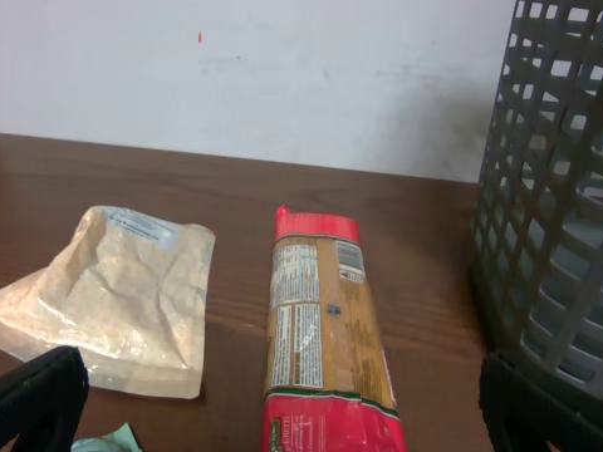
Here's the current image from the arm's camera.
Prompt: depth of point (x=532, y=59)
Give it in cm. Spell it out.
Response: Twenty-nine centimetres

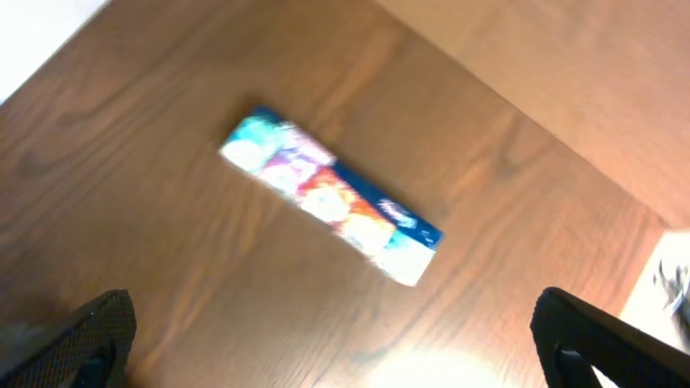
Prompt: depth of point (x=493, y=73)
Give it in cm. Spell it out.
Response: Forty-seven centimetres

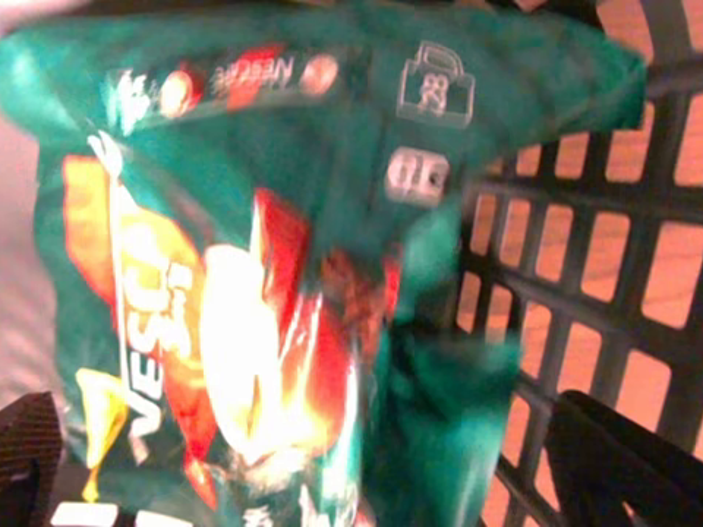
Prompt: depth of point (x=12, y=139)
Give it in cm. Spell it out.
Response: Nineteen centimetres

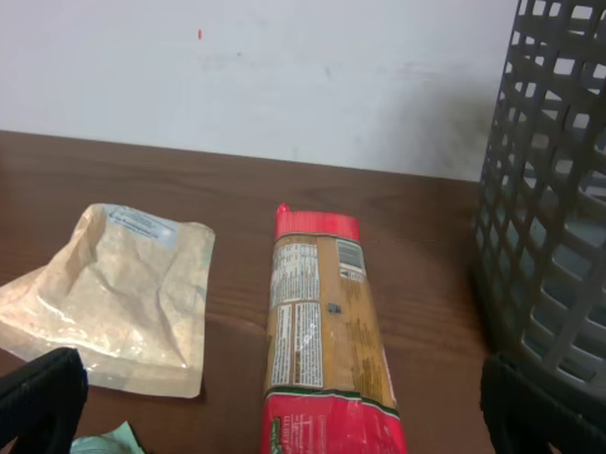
Prompt: depth of point (x=397, y=325)
Give it in cm. Spell it out.
Response: Thirty-five centimetres

